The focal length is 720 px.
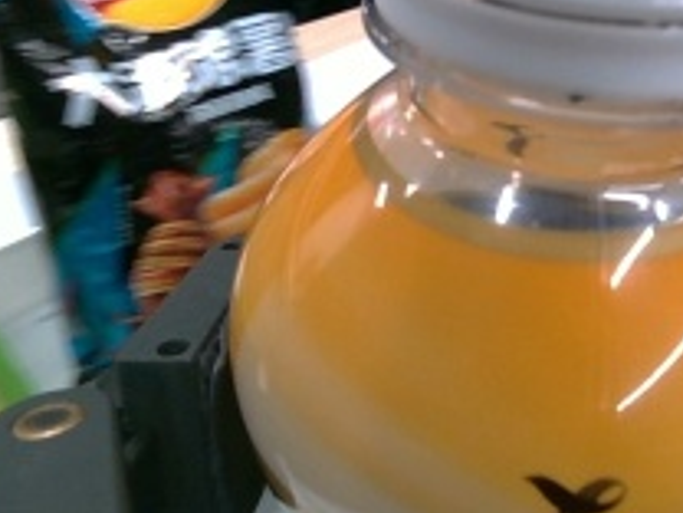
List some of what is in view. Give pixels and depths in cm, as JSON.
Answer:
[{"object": "bottle", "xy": [533, 360], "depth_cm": 5.7}]

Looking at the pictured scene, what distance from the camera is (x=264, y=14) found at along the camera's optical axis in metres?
0.29

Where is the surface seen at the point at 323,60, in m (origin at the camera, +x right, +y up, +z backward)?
(-0.012, 0.148, -0.539)

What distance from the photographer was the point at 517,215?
0.06 meters

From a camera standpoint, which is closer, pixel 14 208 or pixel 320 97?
pixel 14 208

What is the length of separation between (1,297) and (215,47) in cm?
14.5

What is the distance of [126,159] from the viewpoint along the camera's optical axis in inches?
10.15

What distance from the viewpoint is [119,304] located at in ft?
0.91

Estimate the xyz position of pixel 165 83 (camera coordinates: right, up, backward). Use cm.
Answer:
(-6.1, 6.2, -26.1)

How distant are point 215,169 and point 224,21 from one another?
5.7cm

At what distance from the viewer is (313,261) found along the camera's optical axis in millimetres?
68

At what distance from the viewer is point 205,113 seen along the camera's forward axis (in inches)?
10.57

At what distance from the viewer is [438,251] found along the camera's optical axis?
0.06 metres

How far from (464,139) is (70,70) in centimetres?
22.5

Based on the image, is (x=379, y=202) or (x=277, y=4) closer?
(x=379, y=202)

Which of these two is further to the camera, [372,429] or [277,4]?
[277,4]

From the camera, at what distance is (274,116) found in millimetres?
287
